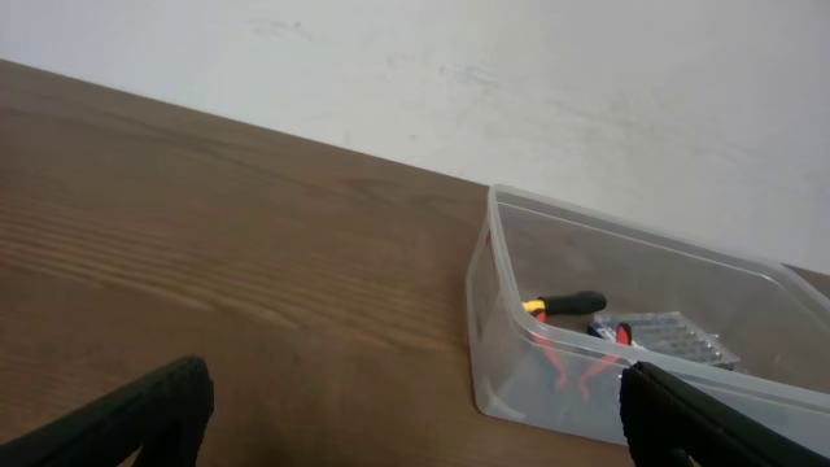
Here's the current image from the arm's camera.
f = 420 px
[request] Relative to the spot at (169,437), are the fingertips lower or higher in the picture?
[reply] The fingertips are higher in the picture.
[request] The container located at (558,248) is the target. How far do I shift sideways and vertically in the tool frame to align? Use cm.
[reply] The gripper should go 13.5 centimetres to the right and 11.8 centimetres down.
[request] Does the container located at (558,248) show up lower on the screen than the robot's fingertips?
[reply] No.
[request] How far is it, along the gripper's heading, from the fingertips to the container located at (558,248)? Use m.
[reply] The container located at (558,248): 0.287 metres.
